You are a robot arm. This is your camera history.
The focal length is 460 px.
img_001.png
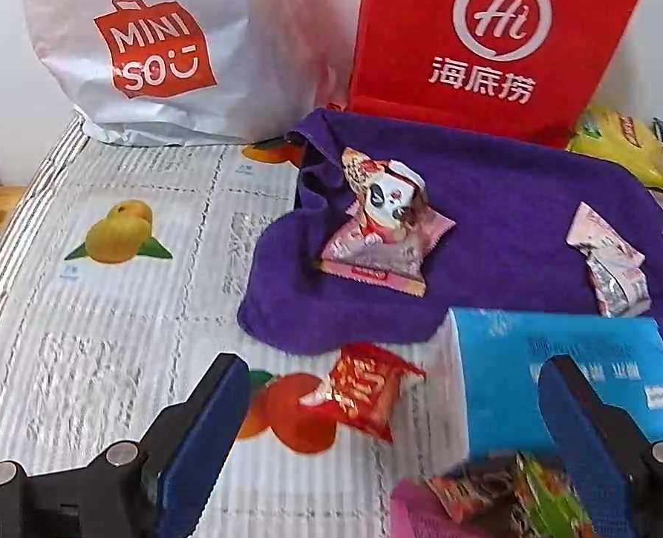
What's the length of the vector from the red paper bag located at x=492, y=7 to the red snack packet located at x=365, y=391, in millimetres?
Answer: 305 millimetres
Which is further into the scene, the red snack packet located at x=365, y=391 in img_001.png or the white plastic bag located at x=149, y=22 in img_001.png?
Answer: the white plastic bag
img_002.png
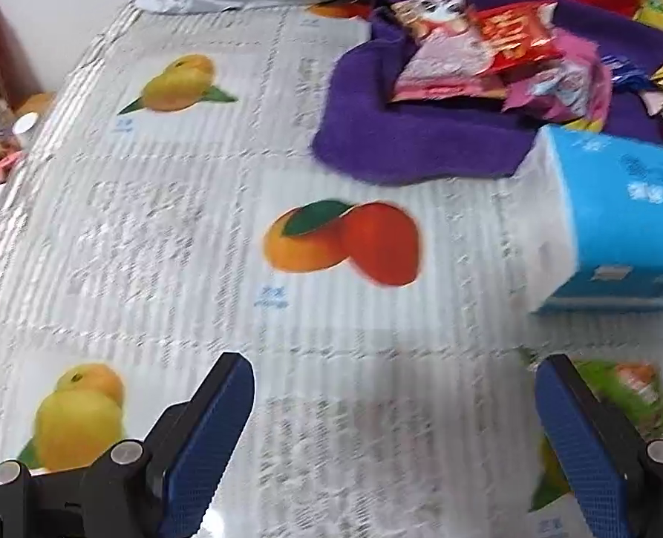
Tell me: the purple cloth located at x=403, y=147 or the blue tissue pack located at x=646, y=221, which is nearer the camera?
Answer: the blue tissue pack
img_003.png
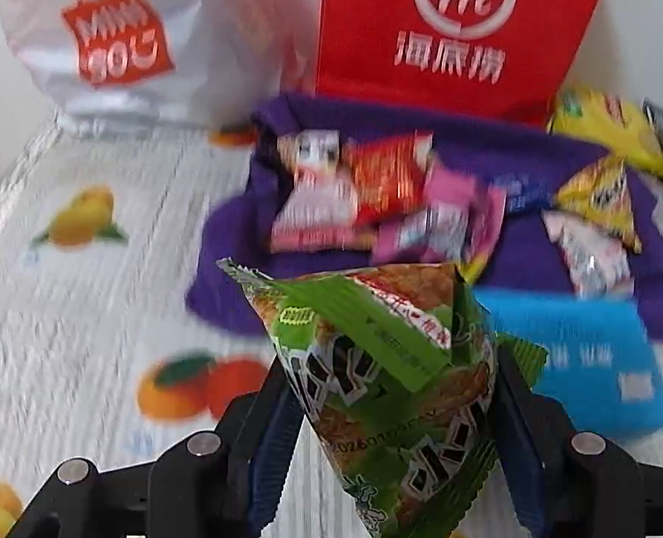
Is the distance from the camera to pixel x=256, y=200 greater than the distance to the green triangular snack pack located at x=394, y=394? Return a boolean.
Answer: true
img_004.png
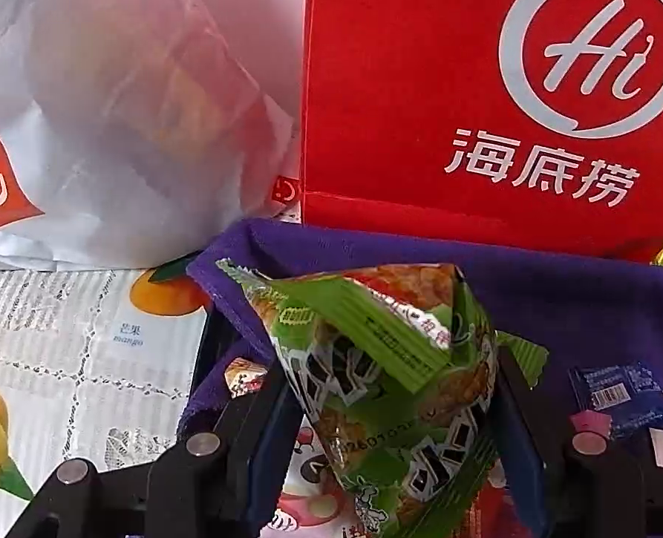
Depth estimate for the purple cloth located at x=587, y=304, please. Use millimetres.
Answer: 243 millimetres
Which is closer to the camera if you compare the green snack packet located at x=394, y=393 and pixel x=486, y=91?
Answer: the green snack packet located at x=394, y=393
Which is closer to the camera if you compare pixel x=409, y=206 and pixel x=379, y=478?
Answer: pixel x=379, y=478
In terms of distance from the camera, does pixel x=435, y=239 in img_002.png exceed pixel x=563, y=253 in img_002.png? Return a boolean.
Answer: true
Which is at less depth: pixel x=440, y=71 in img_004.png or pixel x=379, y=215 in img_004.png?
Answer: pixel x=440, y=71 in img_004.png
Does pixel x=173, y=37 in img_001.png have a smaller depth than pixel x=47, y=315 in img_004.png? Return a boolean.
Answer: false
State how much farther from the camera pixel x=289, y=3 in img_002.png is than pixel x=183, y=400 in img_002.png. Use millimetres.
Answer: 155 millimetres
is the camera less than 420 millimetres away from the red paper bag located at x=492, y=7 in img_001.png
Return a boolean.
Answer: true
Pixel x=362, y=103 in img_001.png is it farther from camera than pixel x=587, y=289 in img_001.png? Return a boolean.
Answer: true
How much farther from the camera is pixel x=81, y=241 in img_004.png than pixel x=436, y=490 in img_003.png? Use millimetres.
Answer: 111 millimetres
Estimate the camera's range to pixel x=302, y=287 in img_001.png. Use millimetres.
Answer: 277 millimetres
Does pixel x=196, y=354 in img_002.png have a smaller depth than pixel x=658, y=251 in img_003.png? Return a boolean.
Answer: true
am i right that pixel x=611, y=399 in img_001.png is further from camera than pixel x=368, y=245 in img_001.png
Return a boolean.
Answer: false
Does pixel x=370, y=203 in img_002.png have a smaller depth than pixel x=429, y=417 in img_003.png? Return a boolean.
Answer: false
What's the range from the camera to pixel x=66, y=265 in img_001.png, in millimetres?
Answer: 304 millimetres
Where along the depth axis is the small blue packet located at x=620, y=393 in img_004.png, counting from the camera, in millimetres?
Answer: 200 millimetres
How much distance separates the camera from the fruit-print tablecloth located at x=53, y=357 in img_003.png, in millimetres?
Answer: 248 millimetres
